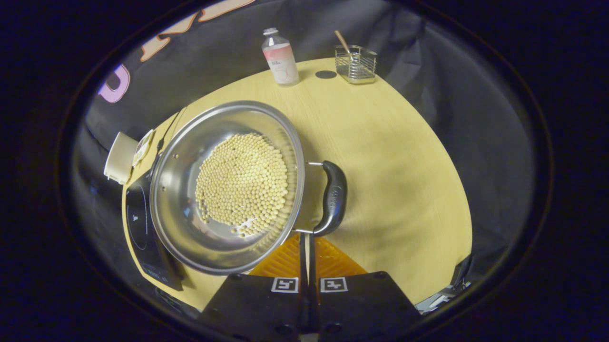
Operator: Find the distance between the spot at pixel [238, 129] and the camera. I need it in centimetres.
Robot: About 23.3 centimeters.
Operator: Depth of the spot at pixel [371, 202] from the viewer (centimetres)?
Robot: About 18.9 centimeters.
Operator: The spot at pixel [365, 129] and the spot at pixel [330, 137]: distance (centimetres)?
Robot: About 6.4 centimeters.
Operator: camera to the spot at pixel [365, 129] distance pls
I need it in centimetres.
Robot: About 23.4 centimeters.
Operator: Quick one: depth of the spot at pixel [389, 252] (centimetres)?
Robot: About 15.7 centimeters.
